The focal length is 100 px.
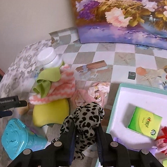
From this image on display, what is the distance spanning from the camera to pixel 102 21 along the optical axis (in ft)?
1.007

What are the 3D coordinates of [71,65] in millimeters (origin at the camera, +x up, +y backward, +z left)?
(61, -339, 39)

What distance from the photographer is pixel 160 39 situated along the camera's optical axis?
25.7 cm

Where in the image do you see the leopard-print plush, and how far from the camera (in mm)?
(85,123), 92 mm

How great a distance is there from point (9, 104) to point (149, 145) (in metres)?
0.320

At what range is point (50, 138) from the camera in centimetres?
21.8

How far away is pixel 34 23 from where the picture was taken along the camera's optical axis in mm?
478

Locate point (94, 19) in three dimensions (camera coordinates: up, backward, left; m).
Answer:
(0.231, -0.313, -0.037)

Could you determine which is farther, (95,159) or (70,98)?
(70,98)

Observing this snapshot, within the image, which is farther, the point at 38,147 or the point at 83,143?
the point at 38,147

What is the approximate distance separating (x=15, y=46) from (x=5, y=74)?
318 mm

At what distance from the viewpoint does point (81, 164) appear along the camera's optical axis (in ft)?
0.546

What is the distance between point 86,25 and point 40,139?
38.5 cm

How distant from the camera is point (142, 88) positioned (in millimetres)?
199

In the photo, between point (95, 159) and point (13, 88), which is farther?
point (13, 88)

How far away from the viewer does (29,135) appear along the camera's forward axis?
16.3cm

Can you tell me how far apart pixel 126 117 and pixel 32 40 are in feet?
2.293

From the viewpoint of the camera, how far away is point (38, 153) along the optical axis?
0.059m
